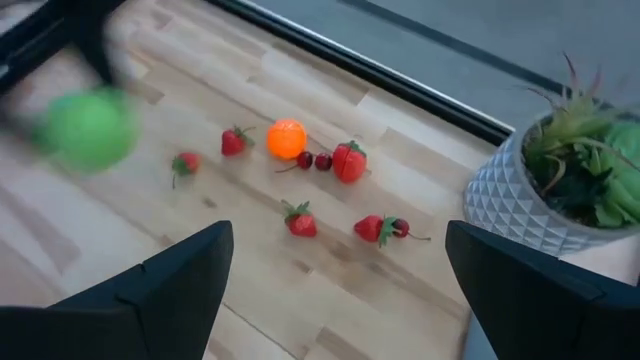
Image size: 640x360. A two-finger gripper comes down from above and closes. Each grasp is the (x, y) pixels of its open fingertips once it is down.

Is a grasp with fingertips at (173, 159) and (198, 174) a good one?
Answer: Yes

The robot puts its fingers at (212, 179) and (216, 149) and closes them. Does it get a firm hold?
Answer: No

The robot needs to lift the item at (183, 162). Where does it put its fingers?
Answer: [[182, 179], [188, 149]]

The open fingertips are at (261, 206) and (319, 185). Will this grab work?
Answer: No

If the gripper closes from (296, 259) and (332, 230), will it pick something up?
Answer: No

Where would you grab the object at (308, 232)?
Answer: [[277, 228], [320, 215]]

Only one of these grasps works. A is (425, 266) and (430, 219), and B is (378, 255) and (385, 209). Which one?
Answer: B

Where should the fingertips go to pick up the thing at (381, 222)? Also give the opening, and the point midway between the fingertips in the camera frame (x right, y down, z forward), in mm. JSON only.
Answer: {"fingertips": [[382, 212], [382, 252]], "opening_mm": 49, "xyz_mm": [77, 64, 390]}

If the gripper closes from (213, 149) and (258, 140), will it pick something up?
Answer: Yes

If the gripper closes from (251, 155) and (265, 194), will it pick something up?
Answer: No

